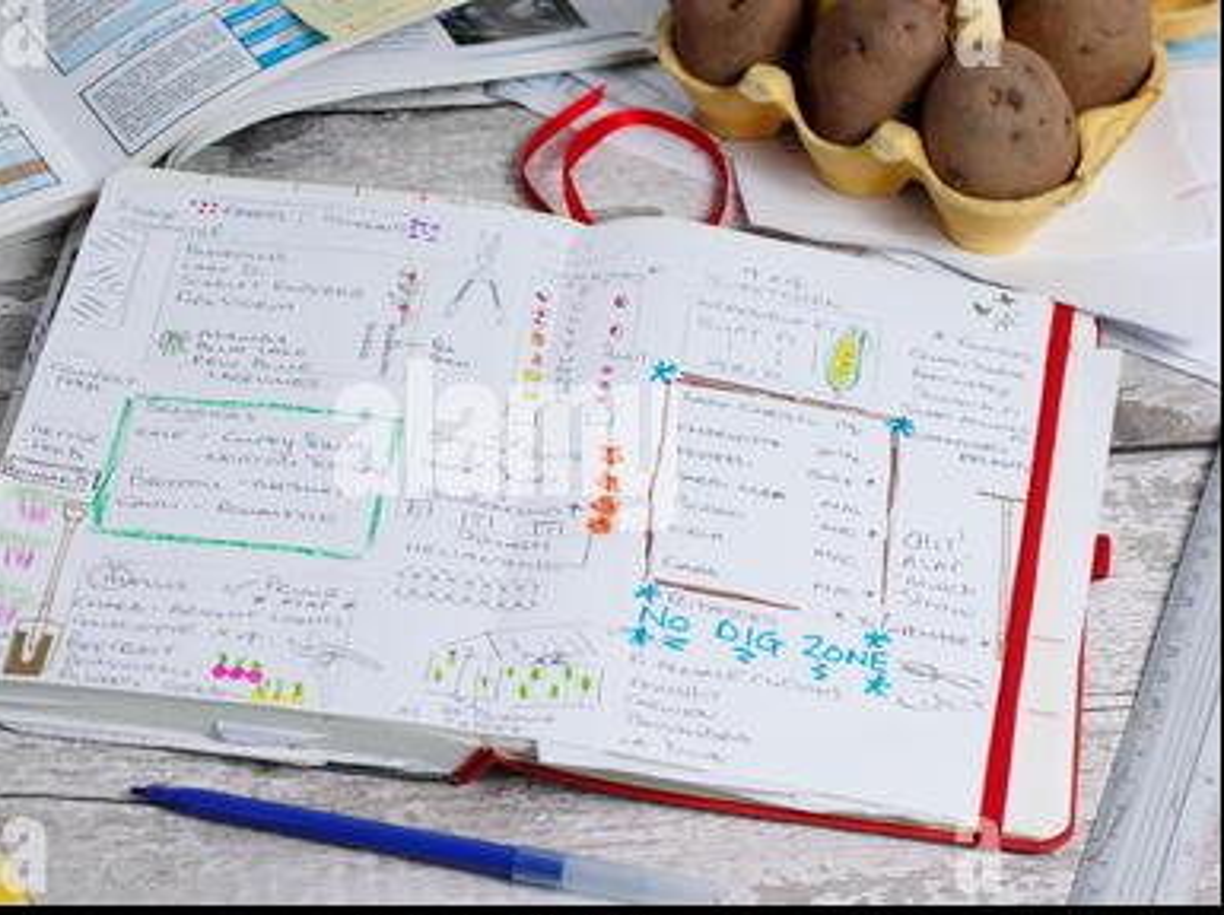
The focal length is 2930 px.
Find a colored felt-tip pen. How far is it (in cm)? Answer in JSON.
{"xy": [440, 846], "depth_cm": 70.4}
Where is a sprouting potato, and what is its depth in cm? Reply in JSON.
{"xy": [1003, 128], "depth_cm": 80.8}
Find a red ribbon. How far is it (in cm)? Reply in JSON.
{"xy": [608, 131], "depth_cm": 88.0}
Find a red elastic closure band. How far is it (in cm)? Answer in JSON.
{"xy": [1025, 573], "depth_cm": 75.3}
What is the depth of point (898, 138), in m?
0.82
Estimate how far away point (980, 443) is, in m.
0.77
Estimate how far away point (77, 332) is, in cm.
78.3
